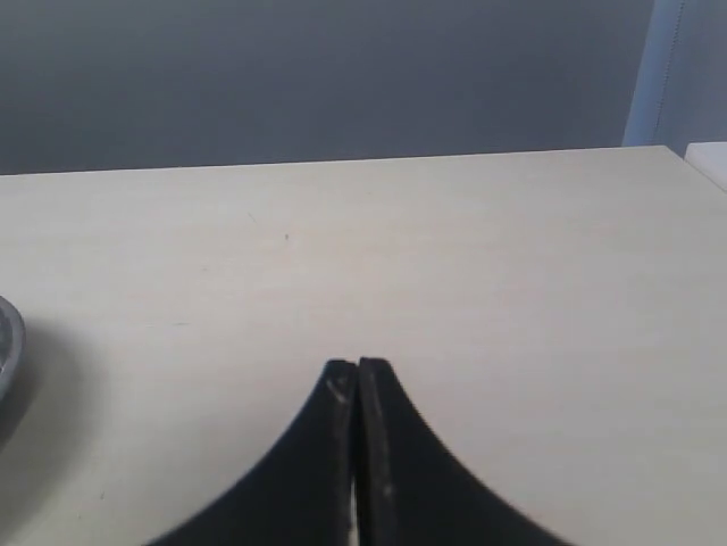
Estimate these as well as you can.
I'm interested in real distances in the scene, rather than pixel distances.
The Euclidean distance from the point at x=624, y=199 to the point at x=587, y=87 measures 0.423 meters.
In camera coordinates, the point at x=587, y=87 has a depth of 0.876 meters.
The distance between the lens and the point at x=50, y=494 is 0.285 meters.
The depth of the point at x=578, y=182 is 0.557 meters.
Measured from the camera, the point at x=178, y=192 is 0.568 meters away.
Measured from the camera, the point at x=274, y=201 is 0.545 meters away.
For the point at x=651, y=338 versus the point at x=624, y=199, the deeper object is the point at x=624, y=199.
